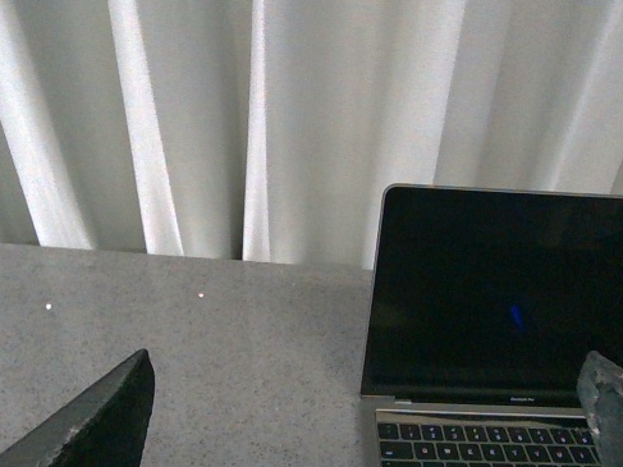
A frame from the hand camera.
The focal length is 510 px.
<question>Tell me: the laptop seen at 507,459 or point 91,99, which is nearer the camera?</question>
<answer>laptop seen at 507,459</answer>
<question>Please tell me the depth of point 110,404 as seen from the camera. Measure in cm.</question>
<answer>7.8</answer>
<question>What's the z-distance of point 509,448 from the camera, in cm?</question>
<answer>41.3</answer>
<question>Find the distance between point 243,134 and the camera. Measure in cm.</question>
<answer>61.7</answer>
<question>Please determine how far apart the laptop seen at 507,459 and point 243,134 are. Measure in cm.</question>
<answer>44.1</answer>
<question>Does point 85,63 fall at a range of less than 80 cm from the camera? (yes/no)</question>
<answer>yes</answer>
